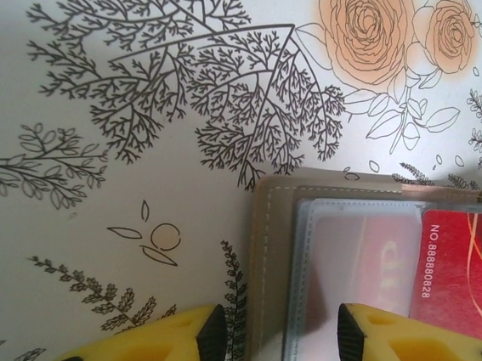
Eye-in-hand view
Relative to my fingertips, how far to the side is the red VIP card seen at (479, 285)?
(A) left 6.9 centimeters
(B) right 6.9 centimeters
B
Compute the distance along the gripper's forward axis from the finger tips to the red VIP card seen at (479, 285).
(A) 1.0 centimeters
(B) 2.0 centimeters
B
